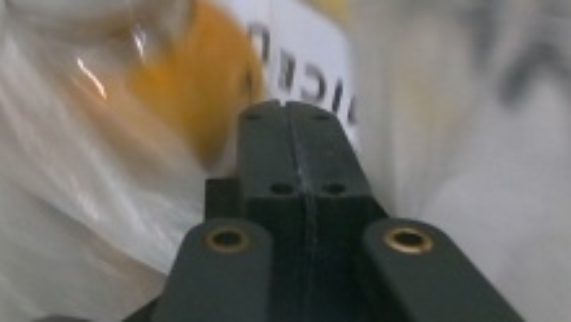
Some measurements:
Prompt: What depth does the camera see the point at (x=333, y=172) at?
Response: It's roughly 3.5 in from the lens.

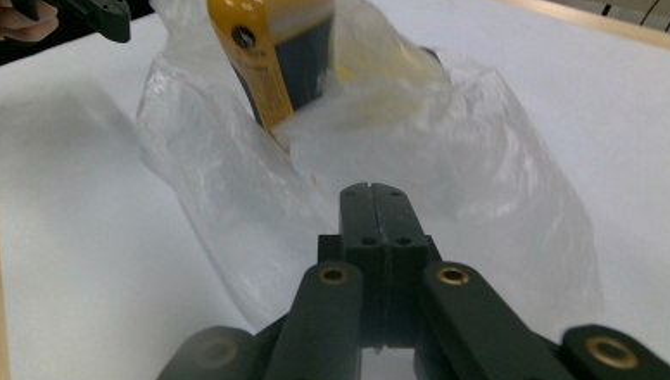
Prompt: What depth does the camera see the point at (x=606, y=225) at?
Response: It's roughly 8.3 in from the lens.

